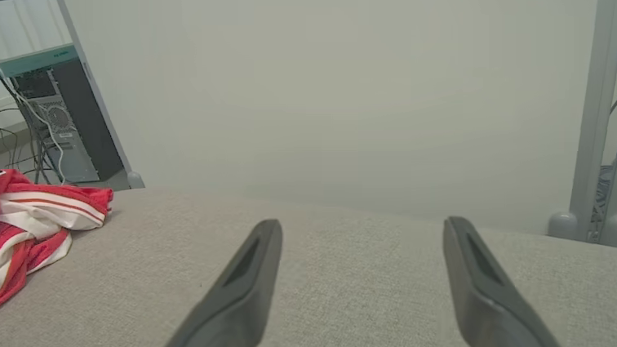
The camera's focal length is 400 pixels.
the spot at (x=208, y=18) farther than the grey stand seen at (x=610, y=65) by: 27.9 centimetres.
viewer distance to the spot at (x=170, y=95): 87.0 centimetres.
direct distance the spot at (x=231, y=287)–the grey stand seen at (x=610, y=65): 57.5 centimetres.
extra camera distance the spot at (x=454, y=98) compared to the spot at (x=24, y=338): 25.5 centimetres.
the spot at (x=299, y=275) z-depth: 33.0 centimetres.
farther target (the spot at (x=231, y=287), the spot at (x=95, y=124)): The spot at (x=95, y=124).
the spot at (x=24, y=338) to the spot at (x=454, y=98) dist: 55.6 centimetres.
